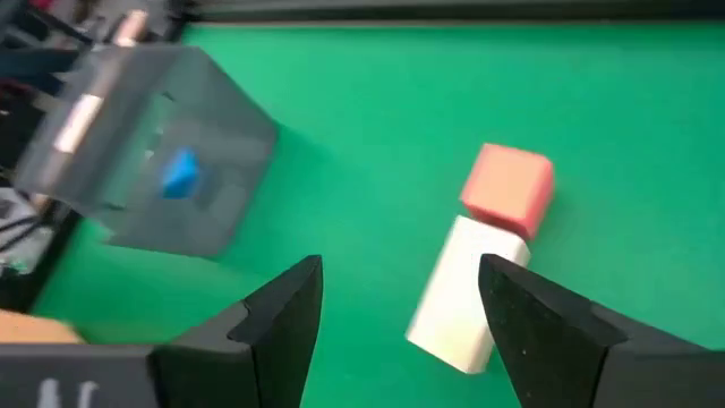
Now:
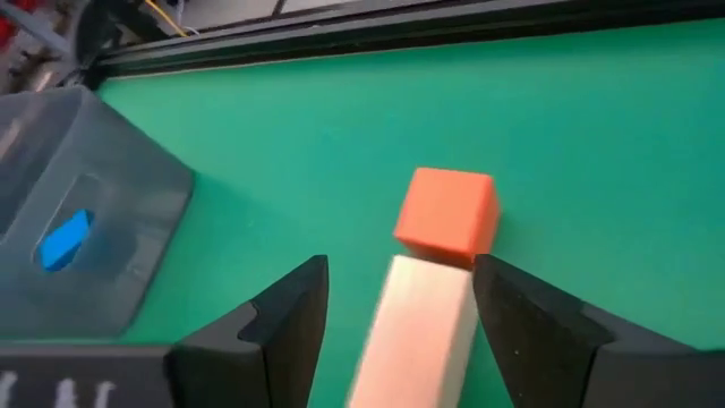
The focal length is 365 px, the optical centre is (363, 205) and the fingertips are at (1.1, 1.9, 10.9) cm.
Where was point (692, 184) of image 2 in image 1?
out of view
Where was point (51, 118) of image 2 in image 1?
[162, 71]
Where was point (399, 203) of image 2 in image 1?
[466, 171]
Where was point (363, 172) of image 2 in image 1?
[432, 139]
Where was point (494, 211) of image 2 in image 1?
[549, 190]
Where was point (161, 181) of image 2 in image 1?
[253, 132]
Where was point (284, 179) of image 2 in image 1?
[361, 138]
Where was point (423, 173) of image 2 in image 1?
[489, 149]
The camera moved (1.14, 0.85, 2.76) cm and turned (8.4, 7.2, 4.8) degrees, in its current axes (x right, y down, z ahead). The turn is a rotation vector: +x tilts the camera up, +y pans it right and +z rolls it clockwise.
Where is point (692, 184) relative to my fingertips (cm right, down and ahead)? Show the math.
In image 1: out of view, so can't triangulate
Depth by eye ≈ 13.3 cm
Right of the camera ≈ 12.2 cm
Down from the camera ≈ -0.8 cm
From the fingertips = (right, down, depth) − fingertips = (12.2, -0.8, 13.3) − (1.1, 1.9, 10.9) = (11.1, -2.7, 2.4) cm
Between the fingers? no
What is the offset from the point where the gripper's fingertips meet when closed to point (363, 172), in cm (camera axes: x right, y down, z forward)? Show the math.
In image 1: (432, 139)
Lens distortion: small
Corrected for the turn = (432, 139) rotated by (-8.4, -7.2, -4.8) degrees = (381, 190)
Parallax in x = 381 − 363 = 18 px
Pixels from centre = 381 − 363 = 18 px
Depth = (focal length × move right − pixels from centre × move ahead) ÷ parallax = (365 × 1.14 − 18 × 2.76) ÷ 18 = (416.1 − 49.68) ÷ 18 = 366.42 ÷ 18 = 20.4 cm
Right of the camera = (x − centre x) × depth ÷ focal length = (363 − 363) × 20.4 ÷ 365 = 0.0 cm
Down from the camera = (y − centre y) × depth ÷ focal length = (172 − 205) × 20.4 ÷ 365 = -1.8 cm
From the fingertips = (right, down, depth) − fingertips = (0.0, -1.8, 20.4) − (1.1, 1.9, 10.9) = (-1.1, -3.7, 9.5) cm
Between the fingers? no
